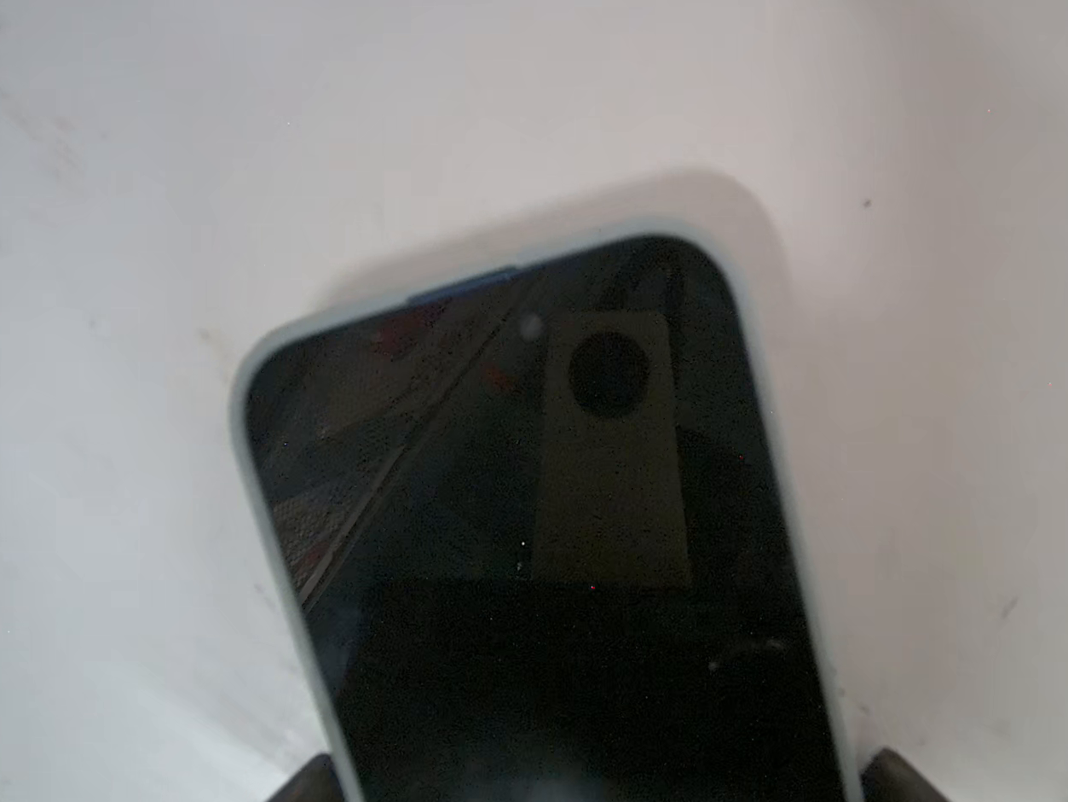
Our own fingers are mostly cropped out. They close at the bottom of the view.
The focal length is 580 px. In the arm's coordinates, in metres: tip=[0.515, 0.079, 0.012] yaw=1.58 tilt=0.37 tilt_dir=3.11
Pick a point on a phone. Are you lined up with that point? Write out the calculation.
Phone: pixel (508, 444)
Where the gripper would land: (593, 784)
Offset right in the picture ~ -0.013 m
Offset up in the picture ~ 0.052 m
Picture right, in the arm's axes = (cos(yaw), sin(yaw)) = (cos(1.58), sin(1.58)) = (-0.009, 1.000)
Picture up, in the arm's axes = (-sin(yaw), cos(yaw)) = (-1.000, -0.009)
Move = offset right * picture right + offset up * picture up = -0.013 * (-0.009, 1.000) + 0.052 * (-1.000, -0.009) = (-0.052, -0.013) m
New position = tip + move = (0.515, 0.079) + (-0.052, -0.013) = (0.463, 0.066) m
Distance to move = sqrt((-0.052)**2 + (-0.013)**2) = 0.054 m
Lined up (within 0.02 m)? 0.054 >= 0.02, so no
